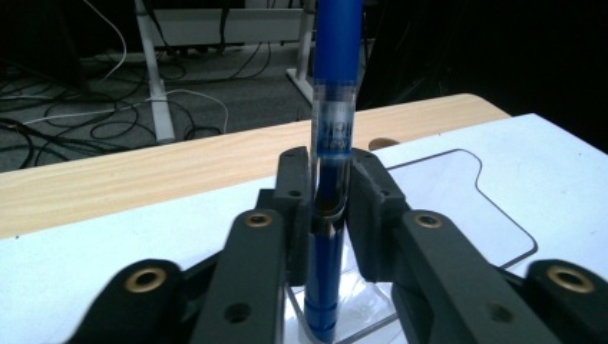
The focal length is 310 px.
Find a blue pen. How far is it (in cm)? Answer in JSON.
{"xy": [344, 37], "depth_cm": 8.4}
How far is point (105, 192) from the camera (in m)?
0.277
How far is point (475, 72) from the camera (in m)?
1.117
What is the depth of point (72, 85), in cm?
124.6
